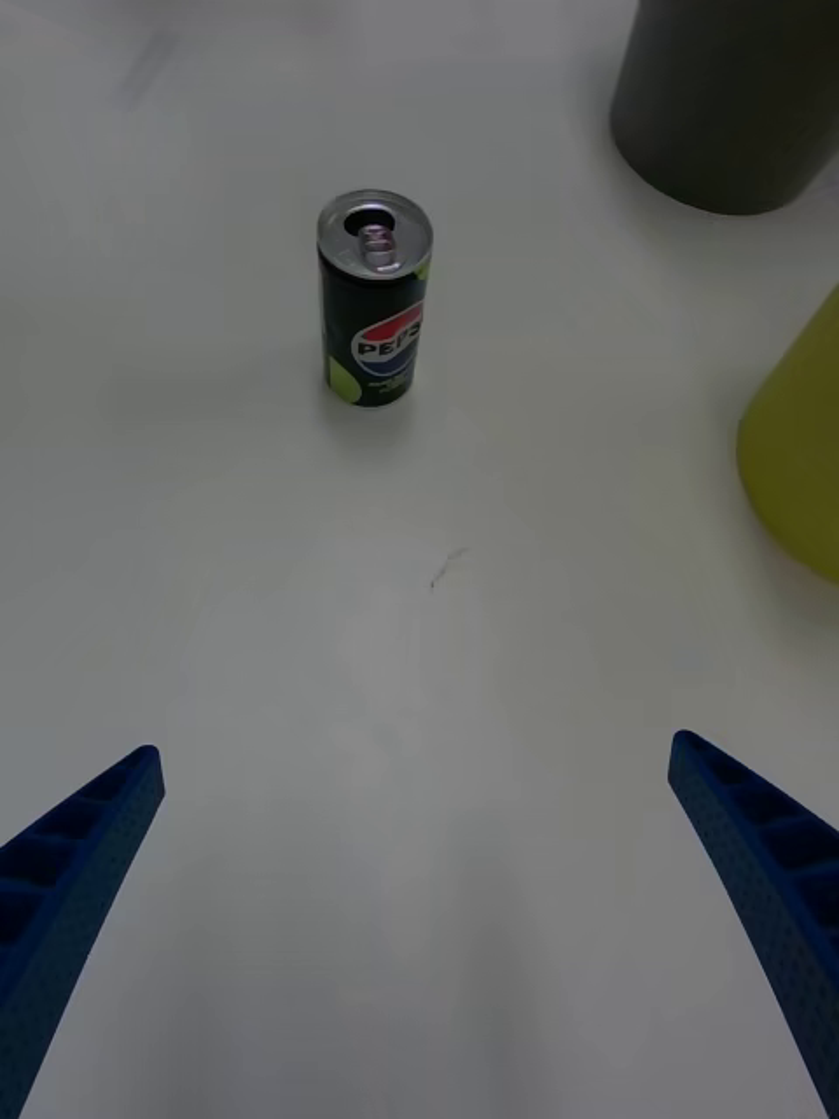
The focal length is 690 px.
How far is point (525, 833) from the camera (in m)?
0.310
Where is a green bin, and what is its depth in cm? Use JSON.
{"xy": [799, 453], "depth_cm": 34.1}
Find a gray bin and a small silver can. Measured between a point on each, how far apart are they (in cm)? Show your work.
Gray bin: at (731, 100), depth ≈ 40.2 cm
Small silver can: at (374, 299), depth ≈ 30.4 cm
Gap in the image plane ≈ 25.9 cm
Depth gap = 40.2 - 30.4 = 9.8 cm
Distance = √(gap in the image plane² + depth gap²) = √(25.9² + 9.8²) = 27.7 cm
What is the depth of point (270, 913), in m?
0.284
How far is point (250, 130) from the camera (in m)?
0.449
